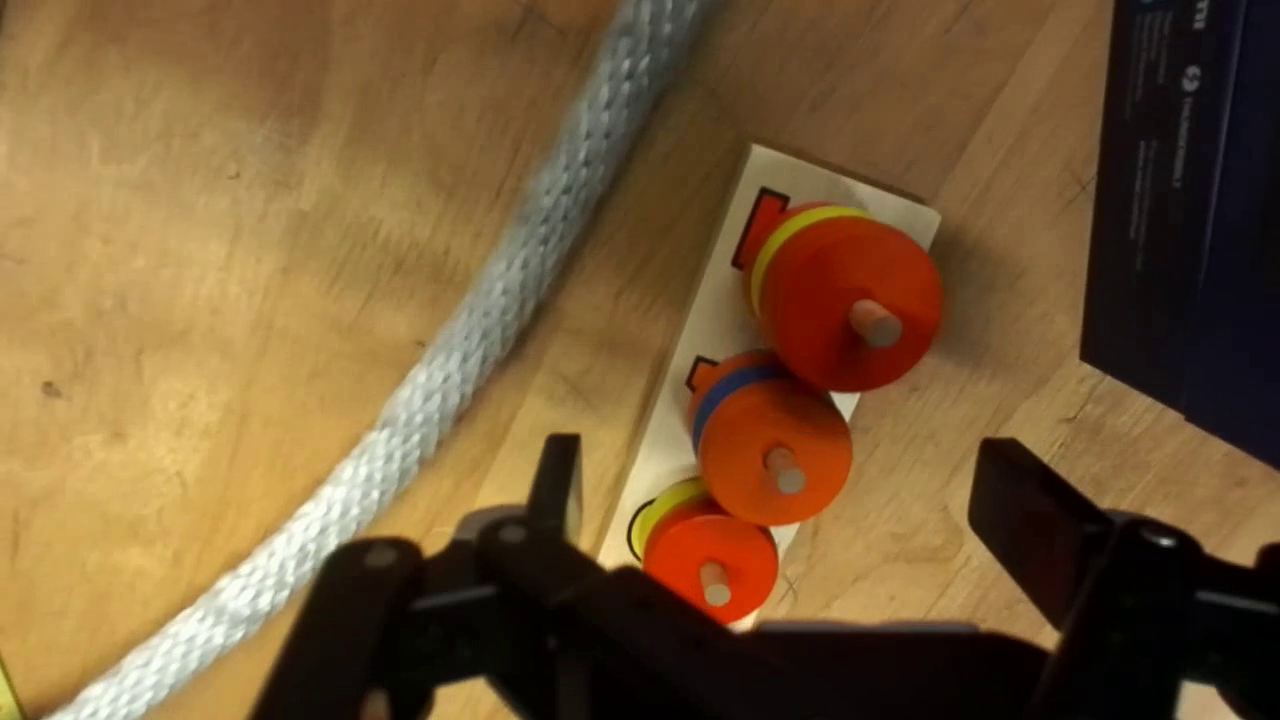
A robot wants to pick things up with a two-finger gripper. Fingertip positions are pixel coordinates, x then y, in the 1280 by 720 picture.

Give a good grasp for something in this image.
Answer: [[618, 373], [907, 421]]

